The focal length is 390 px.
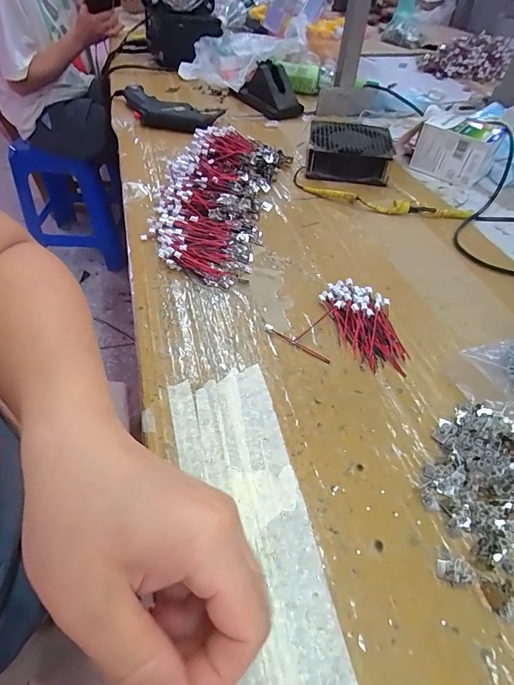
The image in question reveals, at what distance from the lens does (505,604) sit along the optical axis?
0.693ft

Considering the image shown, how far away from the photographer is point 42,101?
3.898 feet

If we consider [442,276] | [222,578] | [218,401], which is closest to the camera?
[222,578]

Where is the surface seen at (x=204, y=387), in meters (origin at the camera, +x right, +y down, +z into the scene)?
(-0.040, 0.034, 0.300)

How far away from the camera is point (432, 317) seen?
361 millimetres

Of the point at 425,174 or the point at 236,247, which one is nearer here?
the point at 236,247

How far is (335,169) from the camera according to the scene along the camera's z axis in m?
0.538

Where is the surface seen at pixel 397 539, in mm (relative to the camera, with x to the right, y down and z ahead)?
(84, 117, 234)

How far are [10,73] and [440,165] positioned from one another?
1.149 meters

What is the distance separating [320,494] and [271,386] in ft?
0.294

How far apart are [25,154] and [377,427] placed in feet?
5.268

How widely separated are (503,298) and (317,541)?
313 millimetres

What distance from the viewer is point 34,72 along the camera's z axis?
1093mm

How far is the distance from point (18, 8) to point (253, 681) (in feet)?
4.614

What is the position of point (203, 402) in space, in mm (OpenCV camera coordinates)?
(-39, 44, 290)

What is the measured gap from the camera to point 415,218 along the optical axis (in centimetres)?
48.6

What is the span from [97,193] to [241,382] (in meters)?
1.471

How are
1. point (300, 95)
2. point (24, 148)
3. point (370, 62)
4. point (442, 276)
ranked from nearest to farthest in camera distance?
point (442, 276) < point (300, 95) < point (370, 62) < point (24, 148)

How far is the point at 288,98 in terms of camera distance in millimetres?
688

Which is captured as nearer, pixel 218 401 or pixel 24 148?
pixel 218 401

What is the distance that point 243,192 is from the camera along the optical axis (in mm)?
470

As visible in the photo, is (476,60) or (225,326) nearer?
(225,326)

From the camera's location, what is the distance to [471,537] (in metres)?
0.236
